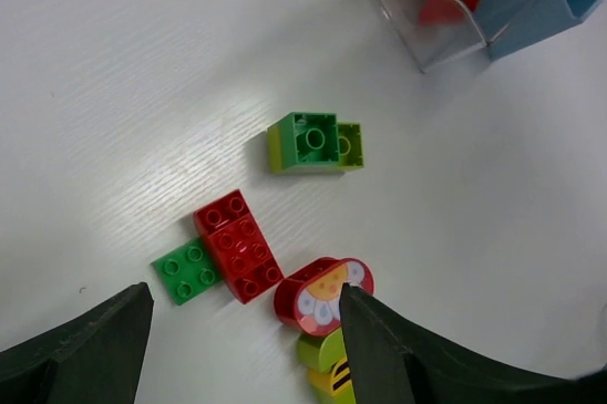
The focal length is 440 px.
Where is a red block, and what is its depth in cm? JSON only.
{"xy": [230, 234], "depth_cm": 25.9}
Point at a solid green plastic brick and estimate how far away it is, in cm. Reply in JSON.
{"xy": [186, 270], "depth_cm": 26.8}
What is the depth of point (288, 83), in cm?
30.6
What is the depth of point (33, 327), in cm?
24.3
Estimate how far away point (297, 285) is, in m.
0.279
